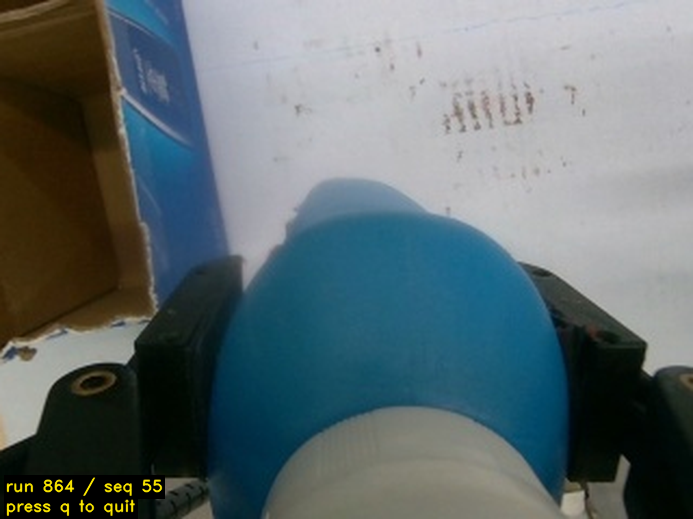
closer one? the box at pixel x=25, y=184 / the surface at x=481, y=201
the box at pixel x=25, y=184
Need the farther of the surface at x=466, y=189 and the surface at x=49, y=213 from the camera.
the surface at x=466, y=189
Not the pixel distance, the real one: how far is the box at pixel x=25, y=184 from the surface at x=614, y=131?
42.5cm
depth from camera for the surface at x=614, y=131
38.4cm
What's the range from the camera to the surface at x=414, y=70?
36.7cm
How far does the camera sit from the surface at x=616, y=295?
40.5cm
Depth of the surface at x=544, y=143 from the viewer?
38.2cm
